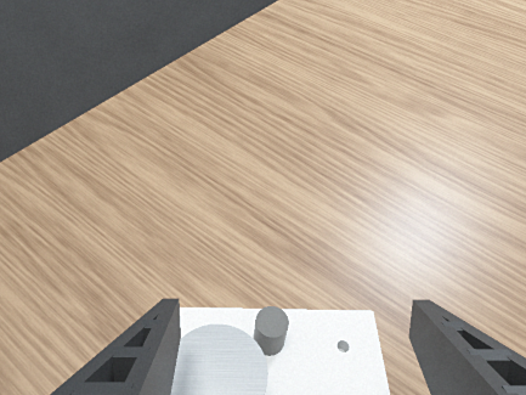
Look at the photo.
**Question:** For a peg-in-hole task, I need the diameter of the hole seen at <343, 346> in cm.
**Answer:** Approximately 0.5 centimetres.

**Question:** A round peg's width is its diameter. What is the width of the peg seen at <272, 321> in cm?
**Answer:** Approximately 1.1 centimetres.

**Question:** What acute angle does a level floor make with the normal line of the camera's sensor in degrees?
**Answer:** Approximately 49°.

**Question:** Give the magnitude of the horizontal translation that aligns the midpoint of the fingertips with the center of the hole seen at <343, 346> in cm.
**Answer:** Approximately 3.2 centimetres.

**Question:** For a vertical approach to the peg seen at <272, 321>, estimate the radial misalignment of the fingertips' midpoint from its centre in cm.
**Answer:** Approximately 2.1 centimetres.

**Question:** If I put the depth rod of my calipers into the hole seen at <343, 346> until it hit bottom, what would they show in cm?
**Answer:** Approximately 0.7 centimetres.

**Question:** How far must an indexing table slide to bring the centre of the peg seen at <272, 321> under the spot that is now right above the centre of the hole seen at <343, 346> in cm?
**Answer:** Approximately 2.7 centimetres.

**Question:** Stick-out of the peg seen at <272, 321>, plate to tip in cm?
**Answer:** Approximately 1.4 centimetres.

